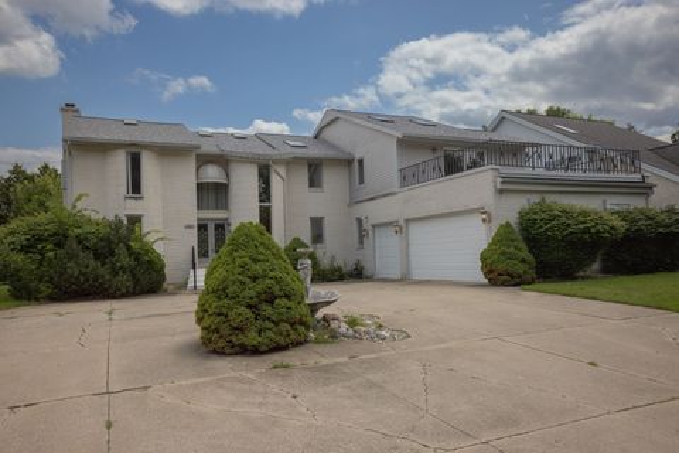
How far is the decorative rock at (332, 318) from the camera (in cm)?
901.2
